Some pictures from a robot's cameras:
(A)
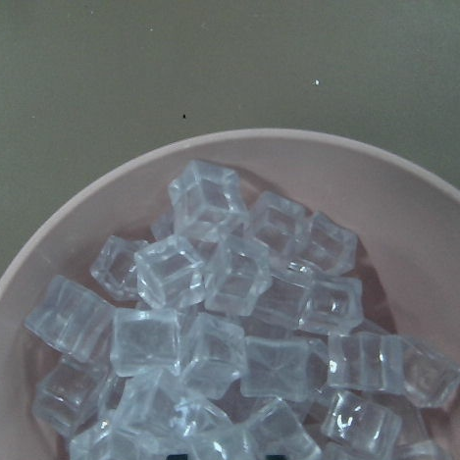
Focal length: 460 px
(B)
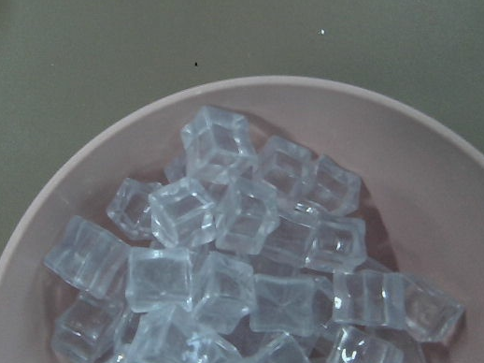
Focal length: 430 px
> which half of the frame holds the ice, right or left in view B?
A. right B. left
B
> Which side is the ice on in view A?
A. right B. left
B
